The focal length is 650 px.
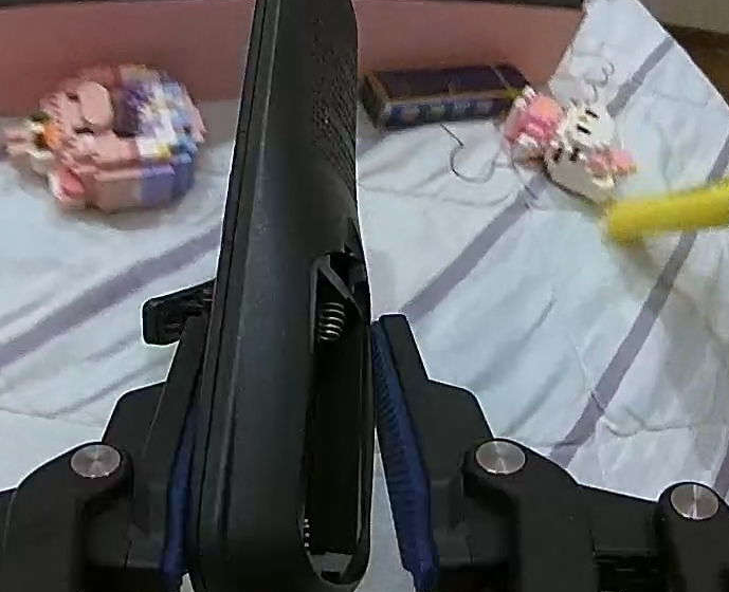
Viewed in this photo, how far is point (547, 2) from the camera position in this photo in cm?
26.1

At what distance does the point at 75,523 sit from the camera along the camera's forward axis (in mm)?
66

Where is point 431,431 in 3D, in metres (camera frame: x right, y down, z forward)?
(0.009, 0.019, 0.089)

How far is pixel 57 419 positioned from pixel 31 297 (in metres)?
0.039

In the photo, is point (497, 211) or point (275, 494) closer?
point (275, 494)

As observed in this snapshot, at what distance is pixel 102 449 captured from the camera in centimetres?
7.7

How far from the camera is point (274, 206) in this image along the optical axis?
101mm

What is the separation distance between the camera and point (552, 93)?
0.306m

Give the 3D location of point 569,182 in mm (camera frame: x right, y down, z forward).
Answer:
(86, -44, 260)

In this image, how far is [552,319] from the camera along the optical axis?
8.85 inches

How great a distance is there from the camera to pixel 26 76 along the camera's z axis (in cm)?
19.0

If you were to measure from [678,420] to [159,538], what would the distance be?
200 mm

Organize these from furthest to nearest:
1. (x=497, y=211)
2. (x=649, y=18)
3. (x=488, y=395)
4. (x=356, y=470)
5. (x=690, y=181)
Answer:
(x=649, y=18), (x=690, y=181), (x=497, y=211), (x=488, y=395), (x=356, y=470)

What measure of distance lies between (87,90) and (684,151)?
29.1 cm

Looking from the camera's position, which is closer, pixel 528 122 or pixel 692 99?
pixel 528 122

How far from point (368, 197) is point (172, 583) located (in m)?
0.180

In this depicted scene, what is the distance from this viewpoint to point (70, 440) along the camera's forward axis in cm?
15.3
